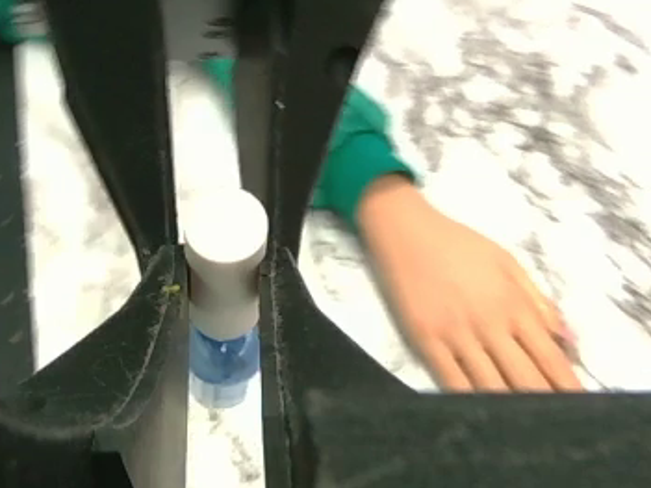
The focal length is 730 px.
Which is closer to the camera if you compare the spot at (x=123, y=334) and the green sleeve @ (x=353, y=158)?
the spot at (x=123, y=334)

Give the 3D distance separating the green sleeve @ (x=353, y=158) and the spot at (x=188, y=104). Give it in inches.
6.9 inches

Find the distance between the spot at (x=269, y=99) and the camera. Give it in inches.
5.9 inches

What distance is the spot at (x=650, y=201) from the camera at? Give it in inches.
20.7 inches

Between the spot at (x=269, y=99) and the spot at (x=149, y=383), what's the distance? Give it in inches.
3.0 inches

